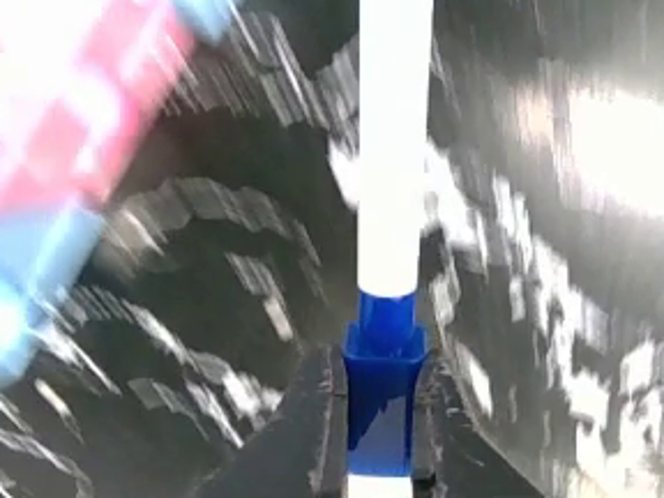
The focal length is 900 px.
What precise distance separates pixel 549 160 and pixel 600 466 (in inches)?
4.20

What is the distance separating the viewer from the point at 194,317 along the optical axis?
1.054 ft

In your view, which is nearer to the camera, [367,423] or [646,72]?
[367,423]

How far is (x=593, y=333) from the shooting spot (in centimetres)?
29.9

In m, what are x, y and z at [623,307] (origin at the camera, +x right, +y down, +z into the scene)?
(0.098, 0.020, 0.296)

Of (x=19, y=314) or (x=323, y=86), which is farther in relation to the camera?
(x=19, y=314)

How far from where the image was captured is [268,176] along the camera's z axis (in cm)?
31.2

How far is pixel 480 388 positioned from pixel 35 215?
158 mm

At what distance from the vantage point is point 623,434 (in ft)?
0.985

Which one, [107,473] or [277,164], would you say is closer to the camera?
[277,164]

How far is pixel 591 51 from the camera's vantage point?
0.290 metres

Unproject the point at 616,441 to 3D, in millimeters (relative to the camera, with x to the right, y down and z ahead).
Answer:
(98, 66, 301)

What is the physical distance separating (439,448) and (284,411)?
0.070 feet

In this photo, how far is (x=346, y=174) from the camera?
0.307 m

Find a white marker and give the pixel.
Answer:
[393,86]

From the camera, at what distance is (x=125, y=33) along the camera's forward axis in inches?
11.22

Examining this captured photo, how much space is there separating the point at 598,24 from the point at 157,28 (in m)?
0.146

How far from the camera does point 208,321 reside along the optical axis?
0.321 meters
